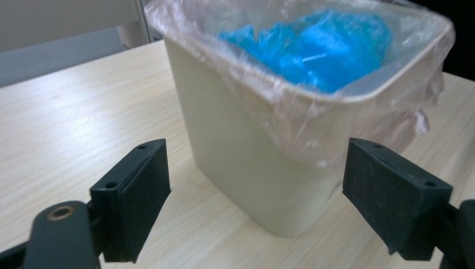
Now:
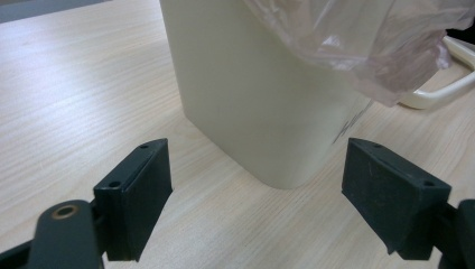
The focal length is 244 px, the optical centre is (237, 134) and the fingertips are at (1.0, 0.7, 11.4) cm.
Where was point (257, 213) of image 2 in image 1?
[262, 262]
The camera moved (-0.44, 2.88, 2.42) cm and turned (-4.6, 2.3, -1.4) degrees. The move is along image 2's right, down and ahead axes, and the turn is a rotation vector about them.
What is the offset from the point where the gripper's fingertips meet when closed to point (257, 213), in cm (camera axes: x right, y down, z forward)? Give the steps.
In image 1: (262, 262)
Lens distortion: small
Corrected for the turn = (262, 262) rotated by (4.6, -2.3, 1.4) degrees = (249, 238)
Shift in y = 238 − 213 = 25 px
Pixels from centre = 238 − 134 = 104 px
Depth = (focal length × move down − pixels from centre × move ahead) ÷ shift = (244 × 2.88 − 104 × 2.42) ÷ 25 = (702.72 − 251.68) ÷ 25 = 451.04 ÷ 25 = 18.0 cm
Right of the camera = (x − centre x) × depth ÷ focal length = (257 − 237) × 18.0 ÷ 244 = 1.5 cm
Down from the camera = (y − centre y) × depth ÷ focal length = (213 − 134) × 18.0 ÷ 244 = 5.8 cm
From the fingertips = (right, down, depth) − fingertips = (1.5, 5.8, 18.0) − (1.0, 0.7, 11.4) = (0.5, 5.1, 6.6) cm
Between the fingers? no
